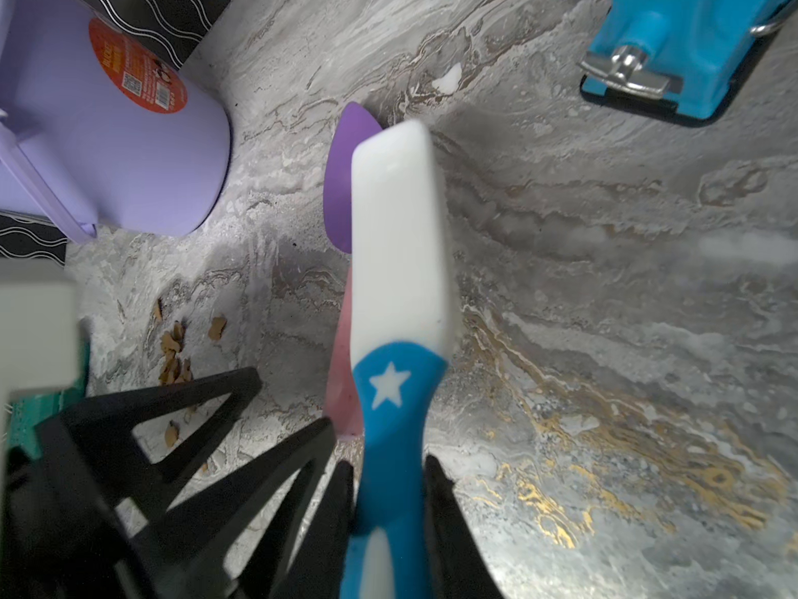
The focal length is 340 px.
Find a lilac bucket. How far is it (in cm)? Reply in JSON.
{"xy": [101, 135], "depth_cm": 27.5}
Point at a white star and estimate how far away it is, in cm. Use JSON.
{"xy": [388, 382], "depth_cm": 9.3}
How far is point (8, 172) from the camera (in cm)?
23.8
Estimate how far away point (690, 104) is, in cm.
14.5
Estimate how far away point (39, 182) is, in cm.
25.0
